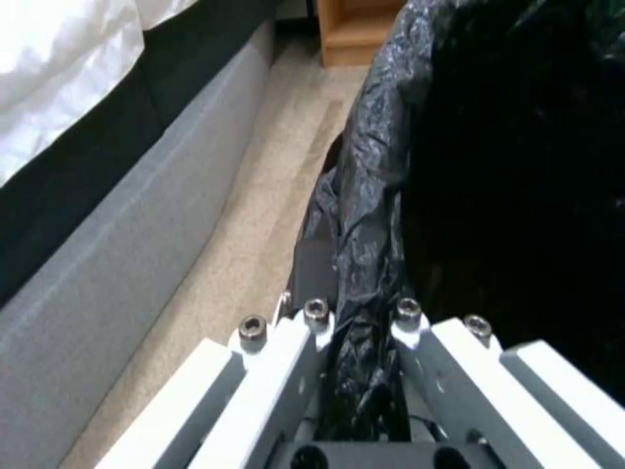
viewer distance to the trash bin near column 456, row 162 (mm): 202
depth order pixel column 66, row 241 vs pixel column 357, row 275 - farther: pixel column 66, row 241
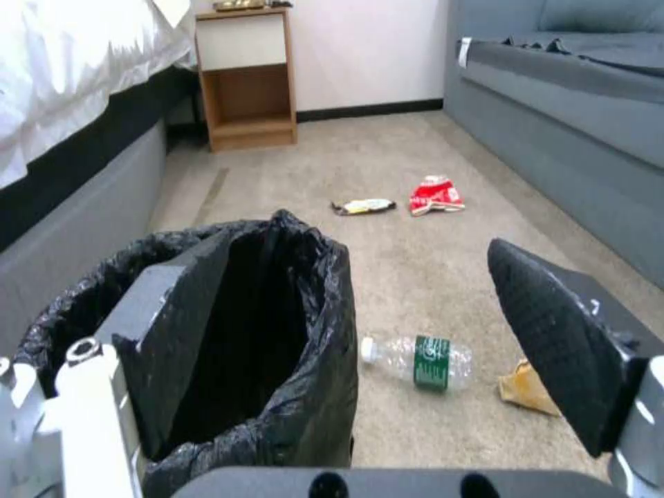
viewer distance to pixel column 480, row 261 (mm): 816
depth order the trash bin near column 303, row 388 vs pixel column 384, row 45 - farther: pixel column 384, row 45
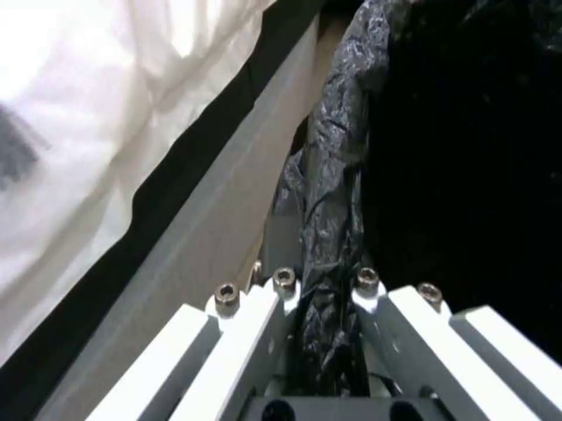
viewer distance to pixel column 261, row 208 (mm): 599
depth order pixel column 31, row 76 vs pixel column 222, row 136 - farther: pixel column 222, row 136
